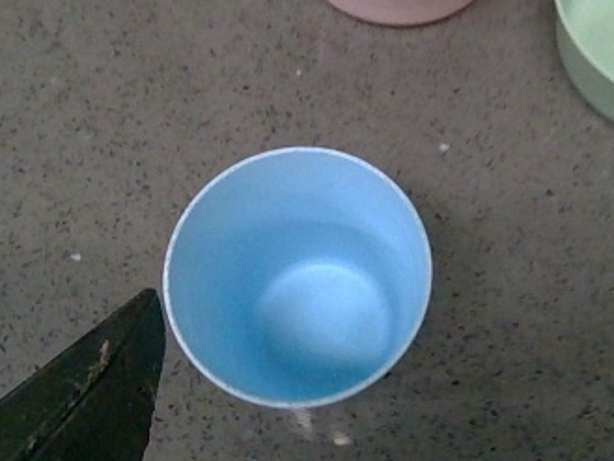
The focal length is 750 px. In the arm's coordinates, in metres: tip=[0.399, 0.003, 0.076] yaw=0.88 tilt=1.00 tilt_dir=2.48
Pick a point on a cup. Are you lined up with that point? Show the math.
Cup: pixel (295, 275)
Going straight down, the gripper lands at: (438, 446)
Gap right in the picture ≈ -0.055 m
Gap up in the picture ≈ 0.061 m
Picture right, in the arm's axes = (cos(yaw), sin(yaw)) = (cos(0.88), sin(0.88)) = (0.637, 0.771)
Picture up, in the arm's axes = (-sin(yaw), cos(yaw)) = (-0.771, 0.637)
Move = gap right * picture right + gap up * picture up = -0.055 * (0.637, 0.771) + 0.061 * (-0.771, 0.637) = (-0.082, -0.004) m
Goal = tip + move = (0.399, 0.003) + (-0.082, -0.004) = (0.317, -0.001) m
Distance to move = sqrt((-0.082)^2 + (-0.004)^2) = 0.082 m
Lined up (within 0.02 m)? 0.082 >= 0.02, so no
